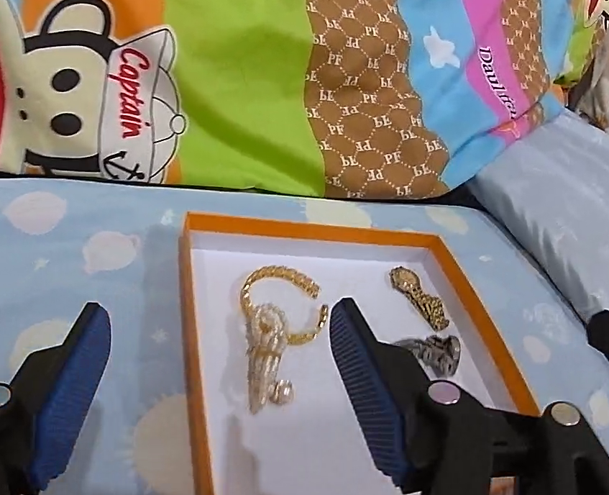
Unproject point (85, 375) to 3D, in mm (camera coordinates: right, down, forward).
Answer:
(-50, 32, 93)

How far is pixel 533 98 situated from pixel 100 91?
629 millimetres

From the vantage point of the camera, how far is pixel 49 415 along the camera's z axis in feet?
0.231

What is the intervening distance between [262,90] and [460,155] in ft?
0.775

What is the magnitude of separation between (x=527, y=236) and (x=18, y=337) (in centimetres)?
45.9

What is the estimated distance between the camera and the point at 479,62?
569 millimetres

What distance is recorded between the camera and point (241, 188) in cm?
39.3

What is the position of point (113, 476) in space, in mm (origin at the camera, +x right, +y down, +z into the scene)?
(-80, 108, 169)

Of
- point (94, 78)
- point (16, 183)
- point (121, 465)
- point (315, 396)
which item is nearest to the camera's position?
point (121, 465)

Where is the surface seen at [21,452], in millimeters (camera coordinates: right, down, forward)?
(-47, 38, 60)

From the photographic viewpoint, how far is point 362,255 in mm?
338

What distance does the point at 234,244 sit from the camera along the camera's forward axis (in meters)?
0.297

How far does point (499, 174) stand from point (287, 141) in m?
0.257

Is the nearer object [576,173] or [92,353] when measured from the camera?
[92,353]

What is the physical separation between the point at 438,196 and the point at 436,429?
16.92 inches

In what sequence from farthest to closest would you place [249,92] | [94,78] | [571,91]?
[571,91] → [249,92] → [94,78]

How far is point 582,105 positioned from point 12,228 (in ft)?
4.092

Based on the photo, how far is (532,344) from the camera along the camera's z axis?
334 mm

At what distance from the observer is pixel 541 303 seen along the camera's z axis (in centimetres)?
38.2

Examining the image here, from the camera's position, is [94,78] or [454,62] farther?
[454,62]

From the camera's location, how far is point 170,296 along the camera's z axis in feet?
0.837

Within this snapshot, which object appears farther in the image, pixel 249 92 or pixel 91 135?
pixel 249 92

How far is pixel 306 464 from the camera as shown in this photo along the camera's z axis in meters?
0.208
